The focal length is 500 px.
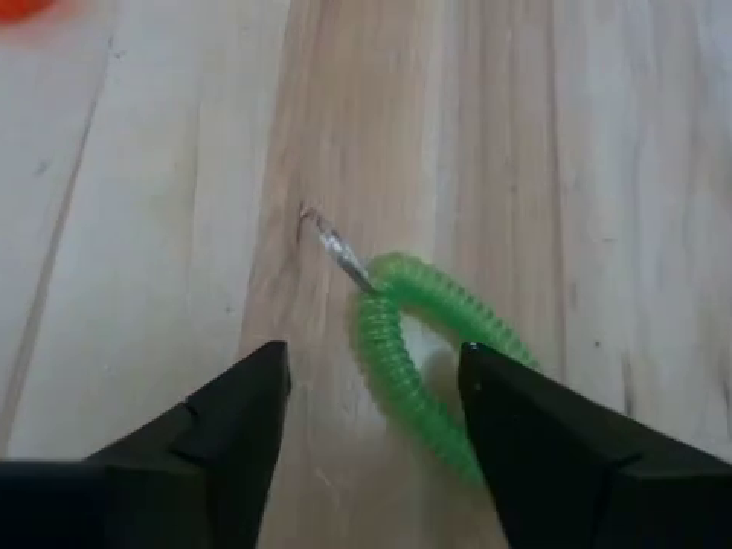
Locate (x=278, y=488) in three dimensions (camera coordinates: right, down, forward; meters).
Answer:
(-0.018, 0.043, 0.099)

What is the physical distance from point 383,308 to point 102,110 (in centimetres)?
7.9

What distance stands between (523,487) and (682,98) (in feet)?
0.395

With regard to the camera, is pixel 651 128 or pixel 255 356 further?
pixel 651 128

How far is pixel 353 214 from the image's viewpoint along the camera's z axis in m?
0.116

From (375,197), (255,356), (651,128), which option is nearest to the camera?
(255,356)

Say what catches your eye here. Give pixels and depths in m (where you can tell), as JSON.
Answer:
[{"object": "green coiled band", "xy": [424, 359]}, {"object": "worktop", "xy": [112, 275], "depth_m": 0.102}]

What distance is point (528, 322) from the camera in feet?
0.386

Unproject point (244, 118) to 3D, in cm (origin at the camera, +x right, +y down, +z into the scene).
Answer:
(-2.9, -3.7, 11.6)

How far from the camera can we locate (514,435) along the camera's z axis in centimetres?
8.1

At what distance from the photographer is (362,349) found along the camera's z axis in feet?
0.355

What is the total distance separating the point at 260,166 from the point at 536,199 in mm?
68

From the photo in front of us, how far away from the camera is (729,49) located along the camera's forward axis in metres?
0.150

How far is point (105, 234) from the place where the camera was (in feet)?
0.340

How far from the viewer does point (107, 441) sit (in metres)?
0.095

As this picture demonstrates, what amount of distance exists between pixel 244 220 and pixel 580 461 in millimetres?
80

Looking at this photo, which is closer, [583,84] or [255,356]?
[255,356]

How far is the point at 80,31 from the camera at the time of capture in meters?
0.113
